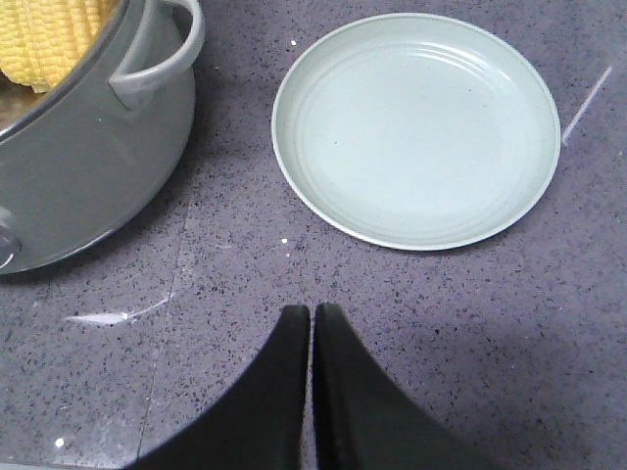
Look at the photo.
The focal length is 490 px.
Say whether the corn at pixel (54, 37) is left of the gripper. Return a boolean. True
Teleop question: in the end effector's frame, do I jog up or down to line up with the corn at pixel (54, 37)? up
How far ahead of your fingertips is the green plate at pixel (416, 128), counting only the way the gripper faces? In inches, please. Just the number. 10.0
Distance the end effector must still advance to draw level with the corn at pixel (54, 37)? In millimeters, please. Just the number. 185
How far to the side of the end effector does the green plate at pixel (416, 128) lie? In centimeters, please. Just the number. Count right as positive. 7.8
